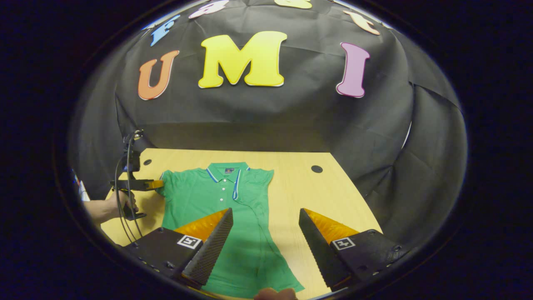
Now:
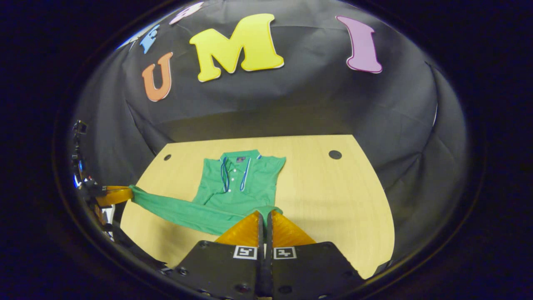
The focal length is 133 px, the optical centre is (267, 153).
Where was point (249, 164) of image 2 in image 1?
[239, 175]
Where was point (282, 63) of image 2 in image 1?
[282, 83]
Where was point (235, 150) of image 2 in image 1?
[223, 161]
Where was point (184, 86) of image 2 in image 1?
[180, 89]
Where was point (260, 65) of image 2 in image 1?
[262, 82]
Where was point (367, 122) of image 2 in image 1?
[344, 142]
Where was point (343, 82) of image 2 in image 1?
[330, 105]
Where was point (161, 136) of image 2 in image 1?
[142, 139]
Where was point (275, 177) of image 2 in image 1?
[266, 187]
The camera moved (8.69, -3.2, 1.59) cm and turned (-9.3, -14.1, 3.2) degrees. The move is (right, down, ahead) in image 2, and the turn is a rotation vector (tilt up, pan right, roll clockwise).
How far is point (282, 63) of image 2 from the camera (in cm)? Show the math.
Same point in image 1: (282, 83)
Lens distortion: too large to triangulate
Estimated depth ≈ 34.5 cm
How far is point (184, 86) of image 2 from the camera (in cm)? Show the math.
Same point in image 1: (180, 89)
Lens distortion: too large to triangulate
Estimated depth ≈ 44.0 cm
